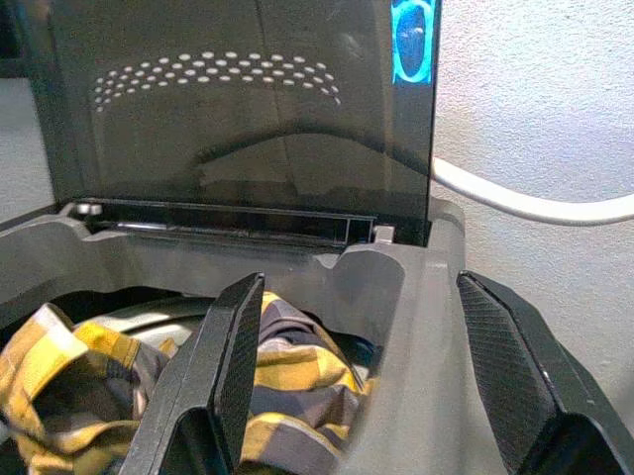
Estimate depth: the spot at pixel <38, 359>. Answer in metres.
0.280 m, roughly.
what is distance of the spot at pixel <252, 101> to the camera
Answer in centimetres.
Approximately 37.2 cm.
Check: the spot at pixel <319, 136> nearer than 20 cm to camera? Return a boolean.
false
